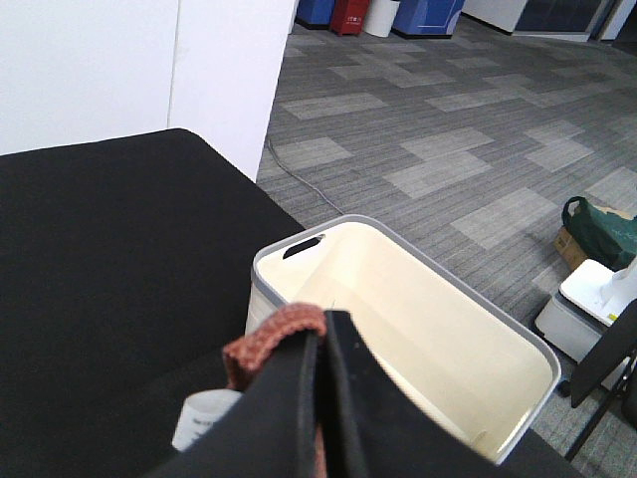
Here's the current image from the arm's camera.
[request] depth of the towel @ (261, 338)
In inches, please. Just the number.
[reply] 4.0
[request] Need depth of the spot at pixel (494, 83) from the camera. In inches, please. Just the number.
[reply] 192.9
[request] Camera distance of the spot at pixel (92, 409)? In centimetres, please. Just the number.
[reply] 62.3
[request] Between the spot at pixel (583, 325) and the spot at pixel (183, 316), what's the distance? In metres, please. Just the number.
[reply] 1.747
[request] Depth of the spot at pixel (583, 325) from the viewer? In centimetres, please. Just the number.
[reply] 195.5
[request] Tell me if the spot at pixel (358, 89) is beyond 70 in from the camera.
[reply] Yes.
